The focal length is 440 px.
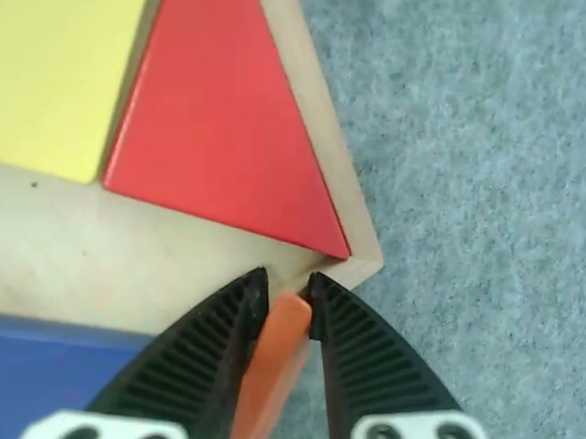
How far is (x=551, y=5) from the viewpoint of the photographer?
0.549ft

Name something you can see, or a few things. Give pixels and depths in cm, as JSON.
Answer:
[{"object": "red triangle", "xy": [228, 149], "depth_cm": 11.8}, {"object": "tray", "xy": [324, 131], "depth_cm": 13.3}]

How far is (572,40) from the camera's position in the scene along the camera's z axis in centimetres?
17.7

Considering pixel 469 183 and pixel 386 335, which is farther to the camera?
pixel 469 183

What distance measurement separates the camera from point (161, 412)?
81 millimetres

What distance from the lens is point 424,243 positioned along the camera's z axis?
0.535ft

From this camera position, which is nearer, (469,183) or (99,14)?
(99,14)

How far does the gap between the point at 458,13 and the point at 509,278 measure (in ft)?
0.360

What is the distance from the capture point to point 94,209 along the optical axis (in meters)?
0.115

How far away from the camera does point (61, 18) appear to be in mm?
93

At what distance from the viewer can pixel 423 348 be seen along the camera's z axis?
0.174 metres

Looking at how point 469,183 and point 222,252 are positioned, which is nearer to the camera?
point 222,252

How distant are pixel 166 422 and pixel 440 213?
0.122 m

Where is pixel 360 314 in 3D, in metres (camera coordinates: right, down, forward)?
(0.017, 0.024, 0.109)

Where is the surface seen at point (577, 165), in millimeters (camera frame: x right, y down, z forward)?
(126, -24, 195)

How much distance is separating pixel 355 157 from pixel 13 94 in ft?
0.307

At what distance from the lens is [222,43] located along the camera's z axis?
114 mm
